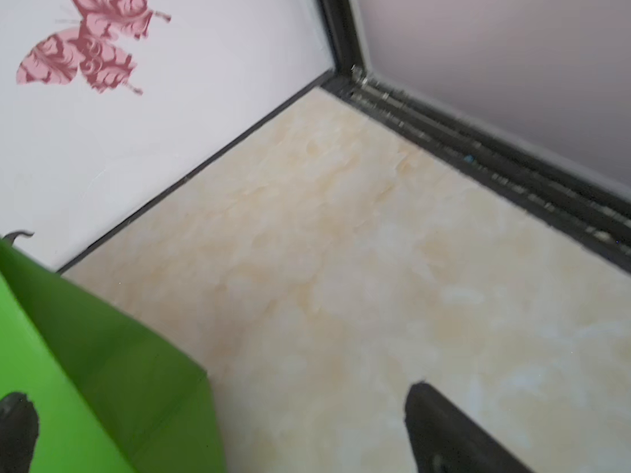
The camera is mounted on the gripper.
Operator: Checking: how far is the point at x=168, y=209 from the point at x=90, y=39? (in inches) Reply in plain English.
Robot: Looks like 8.4 in.
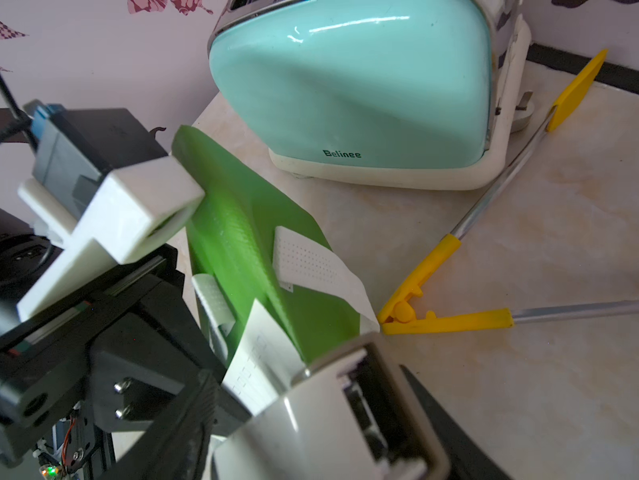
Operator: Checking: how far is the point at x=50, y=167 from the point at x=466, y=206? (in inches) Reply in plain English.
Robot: Looks like 12.4 in.
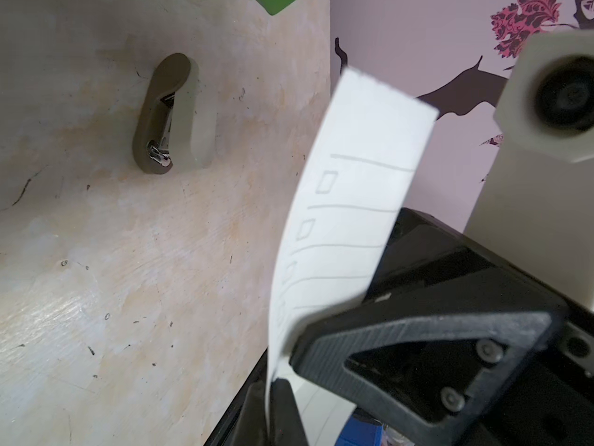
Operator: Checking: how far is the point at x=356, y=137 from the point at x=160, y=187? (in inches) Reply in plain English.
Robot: Looks like 6.2 in.
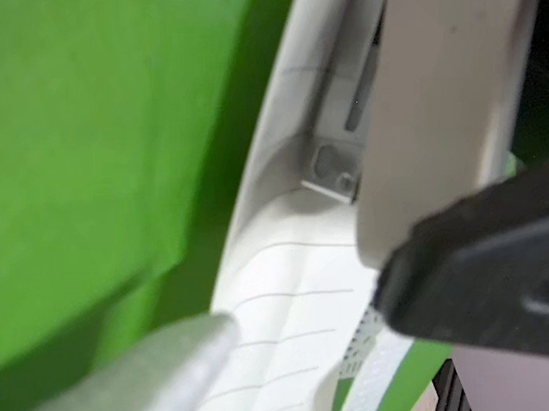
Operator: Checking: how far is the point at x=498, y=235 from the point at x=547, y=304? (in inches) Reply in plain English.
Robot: Looks like 0.7 in.
